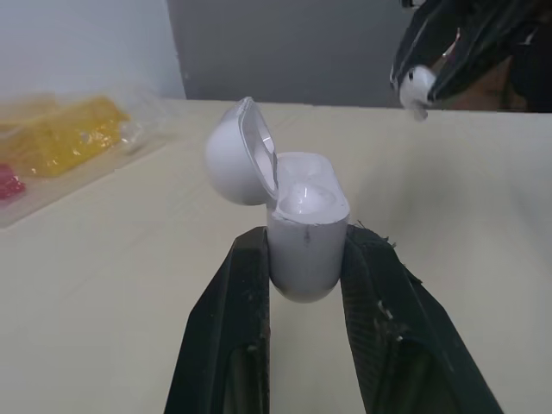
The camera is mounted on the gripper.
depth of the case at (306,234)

7.7 cm

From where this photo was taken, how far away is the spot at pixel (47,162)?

44.0 cm

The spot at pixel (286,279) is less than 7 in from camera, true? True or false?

true

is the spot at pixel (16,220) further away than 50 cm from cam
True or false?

false

